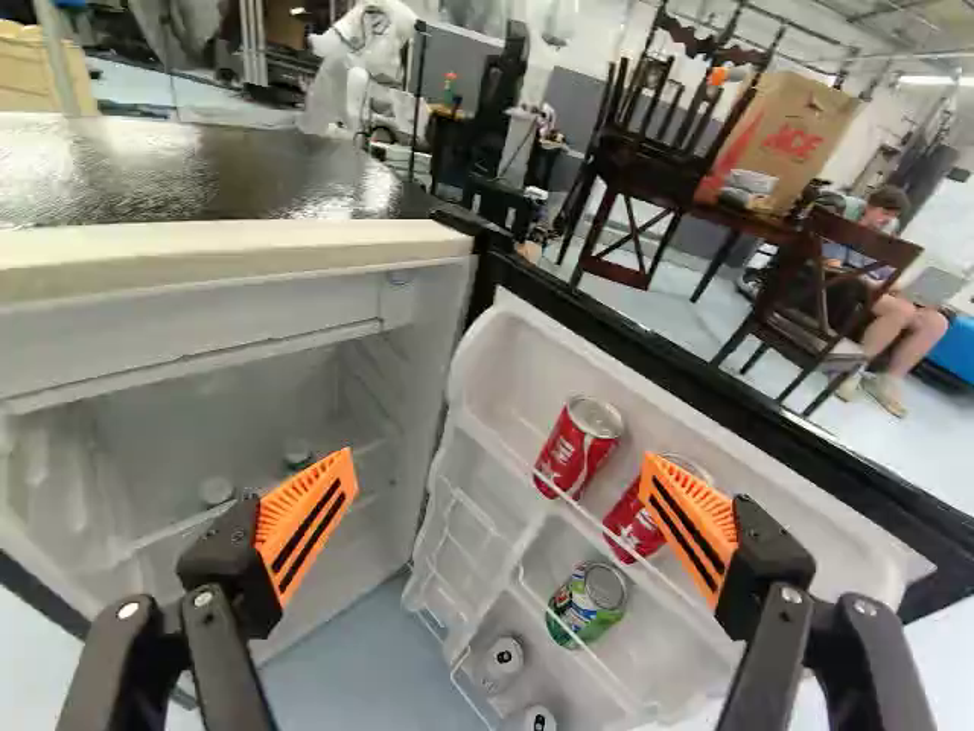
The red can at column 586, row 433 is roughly 4.9 centimeters across.
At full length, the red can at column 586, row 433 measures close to 10.3 centimeters.
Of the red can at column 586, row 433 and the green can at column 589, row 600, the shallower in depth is the red can.
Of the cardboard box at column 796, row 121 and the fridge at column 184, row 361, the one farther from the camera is the cardboard box.
